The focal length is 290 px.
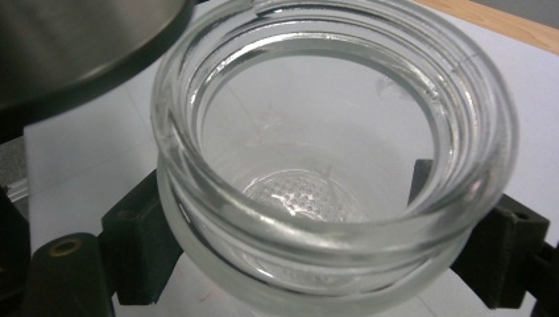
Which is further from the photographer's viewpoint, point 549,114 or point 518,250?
point 549,114

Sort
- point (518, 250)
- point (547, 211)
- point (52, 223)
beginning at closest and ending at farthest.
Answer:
point (518, 250) < point (547, 211) < point (52, 223)

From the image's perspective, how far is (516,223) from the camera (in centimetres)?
6.4

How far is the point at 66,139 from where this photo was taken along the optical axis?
10.89 inches

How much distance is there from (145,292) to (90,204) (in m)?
0.198

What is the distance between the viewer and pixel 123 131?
0.914 feet

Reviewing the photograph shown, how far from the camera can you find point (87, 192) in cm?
23.5

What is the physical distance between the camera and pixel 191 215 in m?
0.071

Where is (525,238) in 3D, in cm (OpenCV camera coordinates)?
(5.6, 1.8, 6.5)

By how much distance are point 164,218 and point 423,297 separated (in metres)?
0.161

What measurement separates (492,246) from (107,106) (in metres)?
0.342

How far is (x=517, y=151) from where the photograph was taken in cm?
22.1

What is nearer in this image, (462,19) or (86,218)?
(86,218)

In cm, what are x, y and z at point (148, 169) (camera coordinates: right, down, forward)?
(-11.3, 1.0, 24.6)

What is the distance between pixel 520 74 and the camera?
288 millimetres

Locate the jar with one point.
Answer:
[330,218]

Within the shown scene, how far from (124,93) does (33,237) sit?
16.9cm

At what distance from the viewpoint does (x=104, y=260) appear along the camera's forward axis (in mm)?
65
